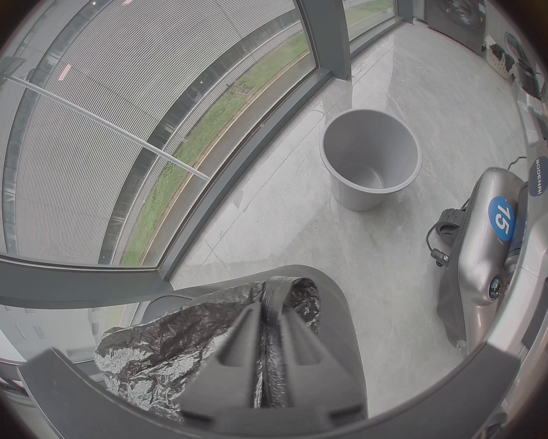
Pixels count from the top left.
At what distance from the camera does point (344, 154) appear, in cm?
42.6

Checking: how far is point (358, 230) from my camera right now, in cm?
47.8

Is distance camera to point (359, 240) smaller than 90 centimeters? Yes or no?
yes

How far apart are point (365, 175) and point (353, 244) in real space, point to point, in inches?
9.4

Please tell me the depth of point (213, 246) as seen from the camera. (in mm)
621

